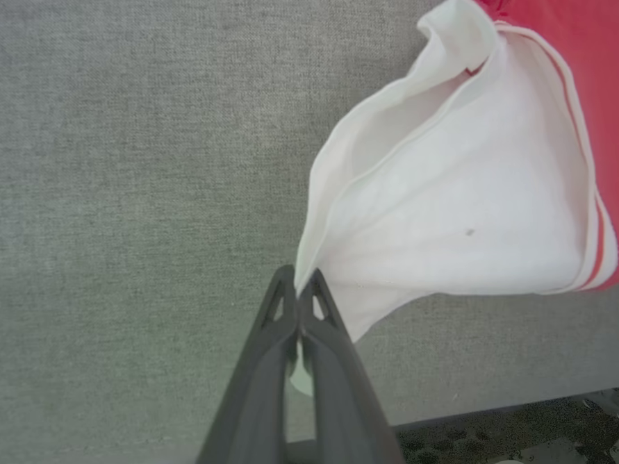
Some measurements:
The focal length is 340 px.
What's the camera depth reading for point (39, 285)? A rough figure will do.
=> approximately 132 millimeters
What's the camera depth reading for point (237, 255)? A rough figure will do.
=> approximately 139 millimeters
What's the camera depth reading for point (322, 70)? A rough figure will do.
=> approximately 138 millimeters
What's the camera depth reading for point (45, 383)? A rough figure will do.
=> approximately 136 millimeters
What's the camera depth reading for point (417, 19)? A rough figure will do.
=> approximately 140 millimeters
What's the camera depth reading for point (566, 70)? A rough figure will do.
=> approximately 142 millimeters
How much distance separates the camera from point (308, 139)? A rough figure will do.
=> approximately 139 millimeters
Report the point-to-point distance between point (45, 383) and point (566, 70). A rough figure will do.
=> approximately 256 millimeters
